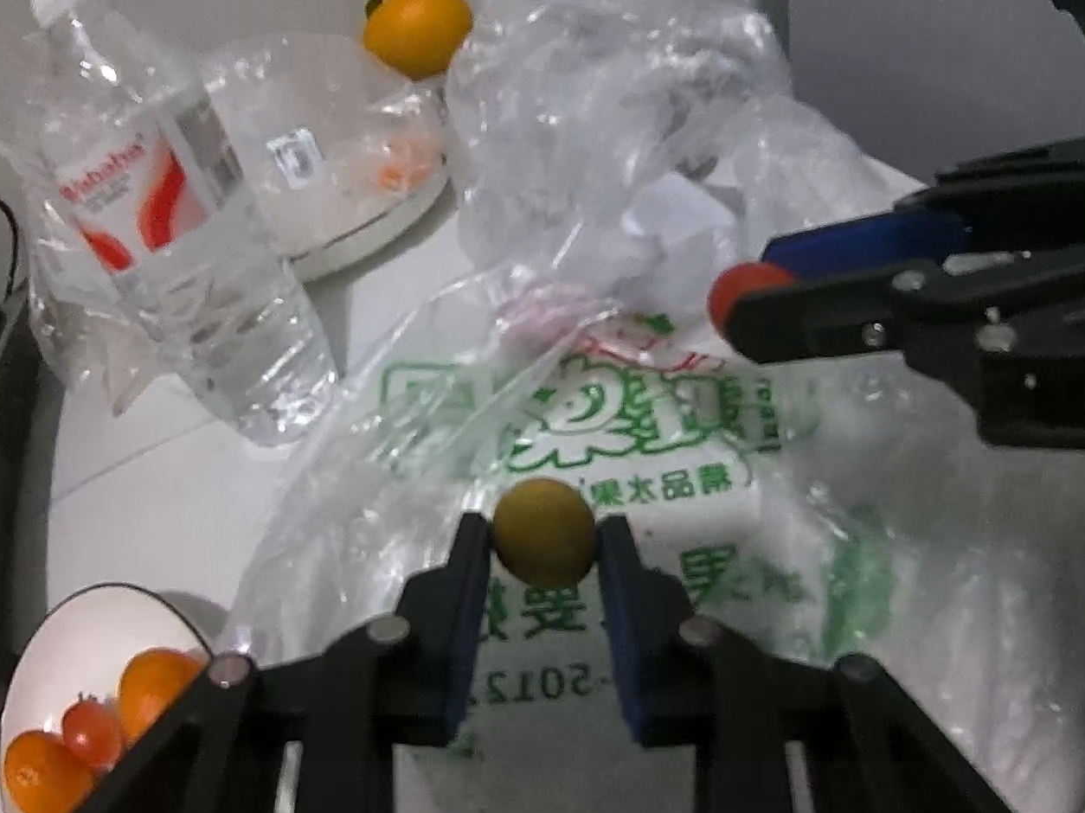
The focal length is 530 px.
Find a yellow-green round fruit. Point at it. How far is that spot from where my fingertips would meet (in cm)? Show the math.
Where the fingertips would meet: at (538, 537), depth ≈ 13.1 cm
Yellow-green round fruit: at (545, 526), depth ≈ 11.0 cm
Forward = object depth − fingertip depth = 11.0 − 13.1 = -2.1 cm
Right of the fingertips ≈ 0.2 cm
Down from the fingertips ≈ -0.8 cm
Total distance = √(forward² + right² + down²) = √((-2.1)² + 0.2² + (-0.8)²) = 2.3 cm
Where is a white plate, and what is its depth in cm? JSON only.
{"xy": [146, 624], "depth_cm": 14.3}
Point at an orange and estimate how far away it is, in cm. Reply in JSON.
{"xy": [415, 29], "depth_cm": 34.4}
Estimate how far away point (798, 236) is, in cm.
13.0
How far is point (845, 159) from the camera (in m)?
0.183
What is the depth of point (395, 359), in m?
0.183
